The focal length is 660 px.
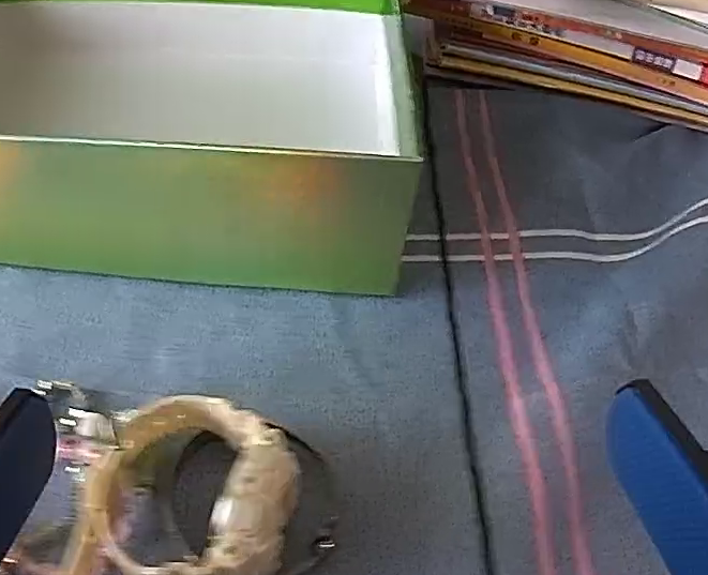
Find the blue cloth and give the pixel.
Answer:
(666,364)

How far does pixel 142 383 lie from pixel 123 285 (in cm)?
5.3

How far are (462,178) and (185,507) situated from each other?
21.7 centimetres

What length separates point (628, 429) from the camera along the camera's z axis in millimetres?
103

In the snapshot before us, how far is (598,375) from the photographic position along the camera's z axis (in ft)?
0.850

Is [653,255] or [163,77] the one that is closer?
[653,255]

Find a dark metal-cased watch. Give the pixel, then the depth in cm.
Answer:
[313,525], 21.1 cm

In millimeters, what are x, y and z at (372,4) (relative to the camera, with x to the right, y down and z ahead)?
(12, -174, 382)

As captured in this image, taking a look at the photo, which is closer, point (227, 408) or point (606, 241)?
point (227, 408)

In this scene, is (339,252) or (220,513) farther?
(339,252)

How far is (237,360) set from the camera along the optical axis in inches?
10.01

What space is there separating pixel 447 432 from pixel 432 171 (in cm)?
15.6

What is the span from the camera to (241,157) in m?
0.225

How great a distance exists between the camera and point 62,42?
1.267 ft

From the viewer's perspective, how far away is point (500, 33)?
0.402m

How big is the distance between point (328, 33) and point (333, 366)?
235 millimetres

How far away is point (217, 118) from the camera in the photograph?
357mm

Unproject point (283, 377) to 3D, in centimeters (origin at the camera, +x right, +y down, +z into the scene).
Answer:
(-2.7, 3.5, 25.1)

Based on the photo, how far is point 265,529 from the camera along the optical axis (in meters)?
0.173
